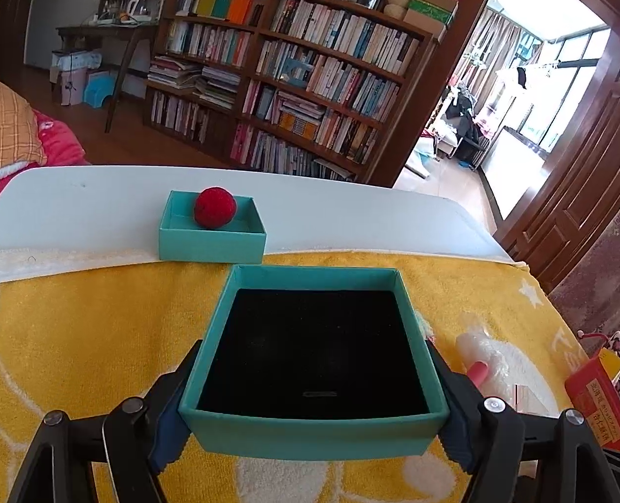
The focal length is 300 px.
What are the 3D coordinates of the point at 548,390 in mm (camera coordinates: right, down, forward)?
(274, 157, 239)

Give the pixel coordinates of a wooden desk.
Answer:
[126, 31]

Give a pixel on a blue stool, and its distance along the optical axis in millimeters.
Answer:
(100, 87), 1845 millimeters

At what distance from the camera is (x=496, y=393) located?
7.46 inches

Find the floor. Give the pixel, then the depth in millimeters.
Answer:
(116, 134), 1640 millimeters

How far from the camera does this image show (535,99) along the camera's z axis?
204.4 cm

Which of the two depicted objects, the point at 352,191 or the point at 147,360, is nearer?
the point at 147,360

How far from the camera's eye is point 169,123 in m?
1.803

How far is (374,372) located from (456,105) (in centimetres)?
453.9

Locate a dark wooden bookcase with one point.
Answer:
(310, 78)

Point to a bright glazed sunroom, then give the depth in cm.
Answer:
(520,78), 216.6 cm

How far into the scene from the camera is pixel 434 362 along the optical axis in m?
0.093

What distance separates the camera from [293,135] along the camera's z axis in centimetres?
154.2

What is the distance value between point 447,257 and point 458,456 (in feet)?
1.101

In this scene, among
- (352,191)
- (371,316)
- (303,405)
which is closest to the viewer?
(303,405)

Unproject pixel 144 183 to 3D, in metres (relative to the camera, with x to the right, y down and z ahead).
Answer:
(-0.195, -0.081, 0.314)

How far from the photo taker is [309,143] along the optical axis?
1529mm

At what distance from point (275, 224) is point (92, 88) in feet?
8.991

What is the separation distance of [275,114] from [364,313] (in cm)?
161.5

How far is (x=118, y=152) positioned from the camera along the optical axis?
1.494 m

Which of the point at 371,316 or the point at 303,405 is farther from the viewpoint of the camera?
the point at 371,316

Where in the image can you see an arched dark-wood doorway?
(605, 112)

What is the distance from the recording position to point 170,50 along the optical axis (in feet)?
4.943
